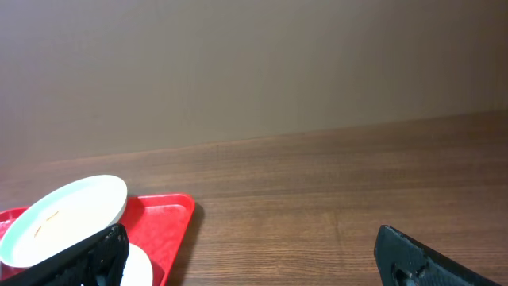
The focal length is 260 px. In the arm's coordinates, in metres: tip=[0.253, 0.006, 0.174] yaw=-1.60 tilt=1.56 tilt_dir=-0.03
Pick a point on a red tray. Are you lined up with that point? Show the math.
Red tray: pixel (163, 222)
Going straight down, the gripper lands: below the image
Error right in the image ≈ -0.169 m
Error up in the image ≈ 0.234 m
Image right, in the arm's axes = (cos(yaw), sin(yaw)) = (cos(-1.60), sin(-1.60)) = (-0.029, -1.000)
Image up, in the arm's axes = (-sin(yaw), cos(yaw)) = (1.000, -0.029)
Move = error right · image right + error up · image up = -0.169 · (-0.029, -1.000) + 0.234 · (1.000, -0.029) = (0.239, 0.162) m
Target = tip + move = (0.253, 0.006) + (0.239, 0.162) = (0.492, 0.168) m
Distance to move = √(0.239² + 0.162²) = 0.289 m
Lined up (within 0.02 m)? 0.289 ≥ 0.02, so no
